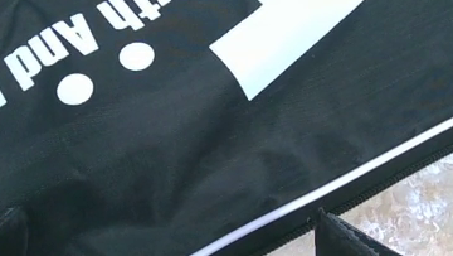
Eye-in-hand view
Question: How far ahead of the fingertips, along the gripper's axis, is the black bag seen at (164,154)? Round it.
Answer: That'd be 0.02 m.

